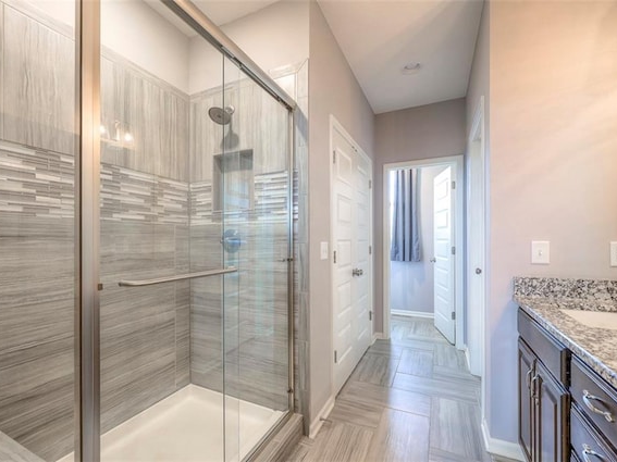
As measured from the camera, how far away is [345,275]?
2529mm

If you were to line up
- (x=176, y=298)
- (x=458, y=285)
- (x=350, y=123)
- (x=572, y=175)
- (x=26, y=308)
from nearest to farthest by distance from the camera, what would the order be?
(x=26, y=308) → (x=572, y=175) → (x=176, y=298) → (x=350, y=123) → (x=458, y=285)

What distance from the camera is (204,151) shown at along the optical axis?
6.16 ft

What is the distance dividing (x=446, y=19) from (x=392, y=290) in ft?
12.0

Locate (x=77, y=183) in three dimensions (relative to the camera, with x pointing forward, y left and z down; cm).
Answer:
(84, 68, -14)

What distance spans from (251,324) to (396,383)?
4.67ft

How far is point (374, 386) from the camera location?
245cm

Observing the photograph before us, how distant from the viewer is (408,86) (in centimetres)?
303

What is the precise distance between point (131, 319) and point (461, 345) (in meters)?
3.17

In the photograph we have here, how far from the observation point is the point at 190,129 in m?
1.88

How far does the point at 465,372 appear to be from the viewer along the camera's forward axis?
272cm

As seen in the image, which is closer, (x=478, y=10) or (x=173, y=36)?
(x=173, y=36)

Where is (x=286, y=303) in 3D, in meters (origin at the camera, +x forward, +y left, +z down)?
(1.89, 0.14, 0.47)

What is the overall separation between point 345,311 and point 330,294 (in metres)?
0.44

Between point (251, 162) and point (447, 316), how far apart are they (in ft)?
9.64

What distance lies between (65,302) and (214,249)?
0.77m

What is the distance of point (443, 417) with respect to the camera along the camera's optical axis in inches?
80.3

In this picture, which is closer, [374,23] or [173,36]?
[173,36]

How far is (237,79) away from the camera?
1.72 meters

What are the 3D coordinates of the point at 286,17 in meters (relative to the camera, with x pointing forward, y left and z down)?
(1.90, 0.15, -1.38)

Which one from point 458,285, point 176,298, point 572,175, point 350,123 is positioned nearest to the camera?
point 572,175

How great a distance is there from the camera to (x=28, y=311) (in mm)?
1315

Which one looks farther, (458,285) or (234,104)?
(458,285)
